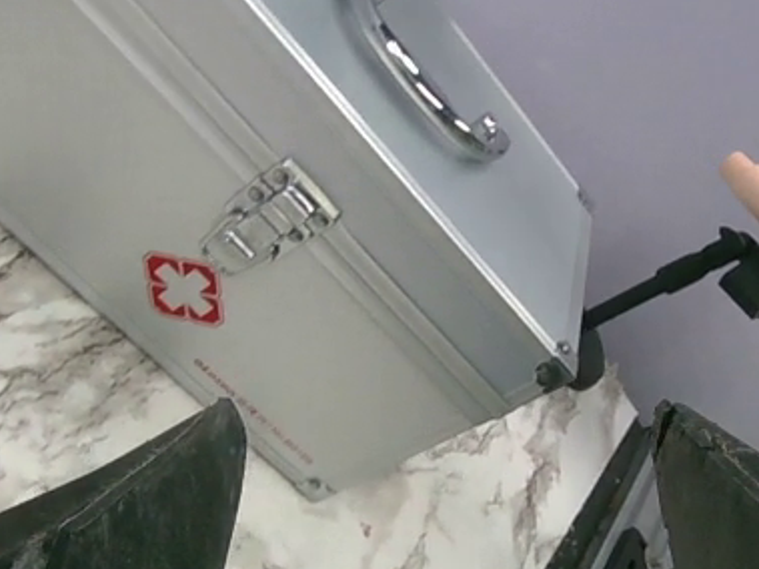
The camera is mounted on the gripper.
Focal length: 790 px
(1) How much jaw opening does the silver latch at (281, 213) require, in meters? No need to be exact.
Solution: Approx. 0.03m
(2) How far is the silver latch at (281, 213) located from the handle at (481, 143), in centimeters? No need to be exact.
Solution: Approx. 9cm
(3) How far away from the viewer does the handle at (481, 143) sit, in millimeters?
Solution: Approx. 338mm
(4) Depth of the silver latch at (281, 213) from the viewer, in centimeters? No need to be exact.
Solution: Approx. 30cm
